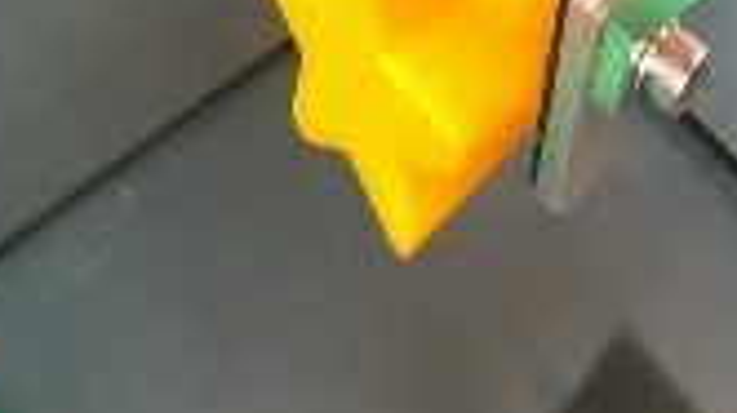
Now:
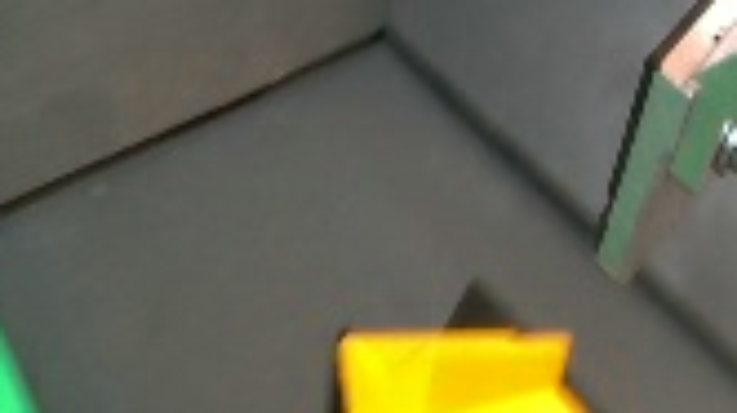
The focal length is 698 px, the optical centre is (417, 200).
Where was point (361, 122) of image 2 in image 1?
hidden
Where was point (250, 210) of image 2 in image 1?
[317, 210]
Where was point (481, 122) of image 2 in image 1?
hidden
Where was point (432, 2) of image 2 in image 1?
out of view
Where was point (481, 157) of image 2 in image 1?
hidden
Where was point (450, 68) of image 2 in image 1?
out of view
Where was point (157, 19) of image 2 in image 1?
out of view
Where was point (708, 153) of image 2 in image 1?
on the gripper
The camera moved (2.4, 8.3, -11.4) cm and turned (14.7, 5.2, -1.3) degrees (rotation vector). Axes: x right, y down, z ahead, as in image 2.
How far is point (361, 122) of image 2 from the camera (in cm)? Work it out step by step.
In image 1: hidden, so can't triangulate
Estimated depth ≈ 51.0 cm
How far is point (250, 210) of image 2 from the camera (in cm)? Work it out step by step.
In image 1: (317, 210)
Lens distortion: small
With the camera's turn undone = (317, 210) rotated by (-14.7, -5.2, 1.3) degrees = (244, 393)
Shift in y = 393 − 210 = 183 px
Pixels from centre = 393 − 200 = 193 px
Depth = (focal length × move down − pixels from centre × move ahead) ÷ shift = (698 × 8.3 − 193 × (-11.4)) ÷ 183 = (5793.4 − (-2200.2)) ÷ 183 = 7993.6 ÷ 183 = 43.7 cm
